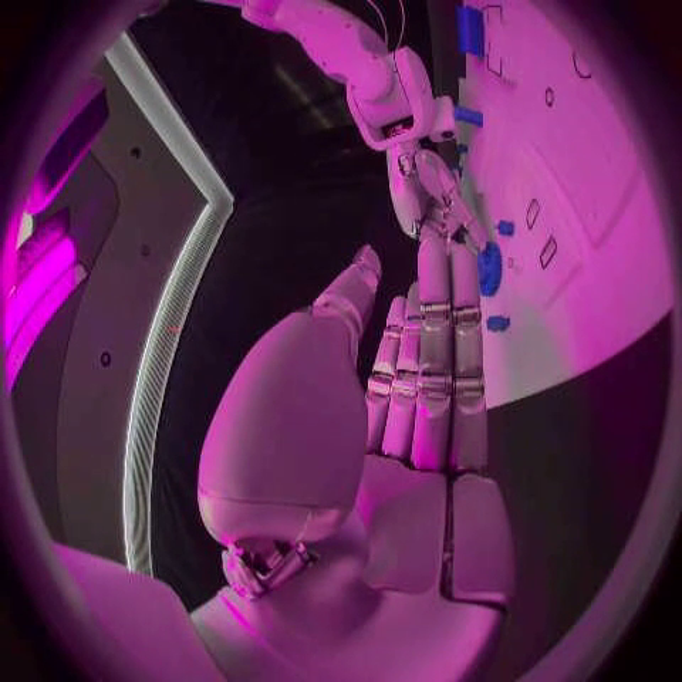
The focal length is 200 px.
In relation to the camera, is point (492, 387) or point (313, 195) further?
point (313, 195)

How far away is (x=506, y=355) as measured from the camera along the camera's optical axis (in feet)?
0.58

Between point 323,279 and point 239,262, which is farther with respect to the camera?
point 239,262

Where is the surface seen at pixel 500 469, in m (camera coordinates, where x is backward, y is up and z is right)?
(-0.163, -0.121, 0.184)

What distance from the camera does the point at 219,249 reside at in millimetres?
1176

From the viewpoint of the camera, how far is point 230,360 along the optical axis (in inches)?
32.55

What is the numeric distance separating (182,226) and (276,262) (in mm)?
941

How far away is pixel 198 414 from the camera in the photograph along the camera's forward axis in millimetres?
808

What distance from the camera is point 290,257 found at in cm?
88.6

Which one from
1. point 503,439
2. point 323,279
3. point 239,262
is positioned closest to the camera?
point 503,439

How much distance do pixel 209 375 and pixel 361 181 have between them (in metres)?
1.15

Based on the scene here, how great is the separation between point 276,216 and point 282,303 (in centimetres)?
54.5

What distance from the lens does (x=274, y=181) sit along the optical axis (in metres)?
1.21

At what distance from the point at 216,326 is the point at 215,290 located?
237 millimetres

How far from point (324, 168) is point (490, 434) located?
4.431 feet

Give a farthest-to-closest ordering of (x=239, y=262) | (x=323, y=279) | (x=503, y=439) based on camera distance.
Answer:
(x=239, y=262)
(x=323, y=279)
(x=503, y=439)

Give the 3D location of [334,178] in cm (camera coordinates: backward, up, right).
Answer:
(-98.7, 77.3, -5.7)

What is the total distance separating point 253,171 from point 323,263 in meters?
1.11

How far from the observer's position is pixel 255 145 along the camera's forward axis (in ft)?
3.44

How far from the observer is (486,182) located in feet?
0.61

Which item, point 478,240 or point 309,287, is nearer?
point 478,240

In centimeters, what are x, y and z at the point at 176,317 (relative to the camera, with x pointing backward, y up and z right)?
(-99.1, 12.8, -110.7)

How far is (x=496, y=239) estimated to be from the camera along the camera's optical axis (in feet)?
0.62
